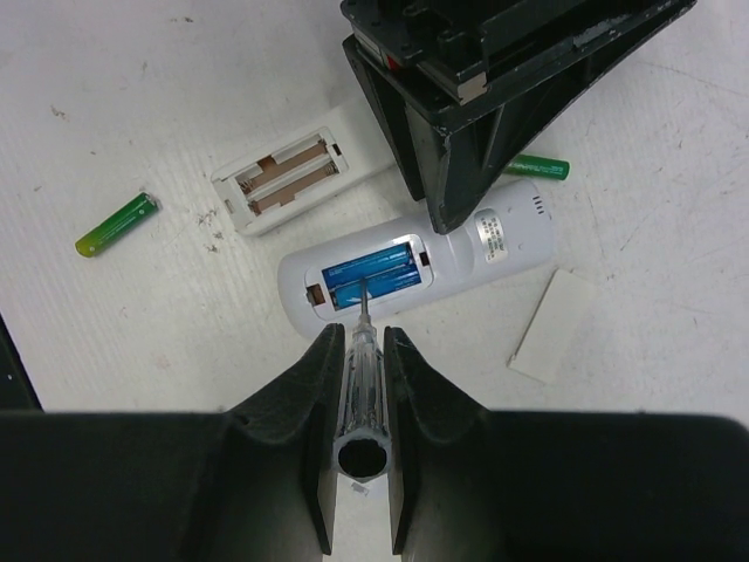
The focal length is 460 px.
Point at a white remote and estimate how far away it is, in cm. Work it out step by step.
Pixel: (492, 240)
Edges: (282, 304), (549, 215)
Apparent size = sqrt((549 - 282)^2 + (304 - 215)^2) = 281 px
Actual size: about 14.1 cm
Distance = focal length * actual size / apparent size = 460 * 14.1 / 281 = 23.1 cm
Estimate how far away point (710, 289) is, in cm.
26.1
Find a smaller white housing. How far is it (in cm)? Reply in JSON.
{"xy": [281, 178], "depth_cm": 22.0}
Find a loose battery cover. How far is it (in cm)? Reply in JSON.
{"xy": [551, 327], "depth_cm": 25.3}
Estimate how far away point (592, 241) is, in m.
0.253
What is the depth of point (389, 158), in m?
0.222
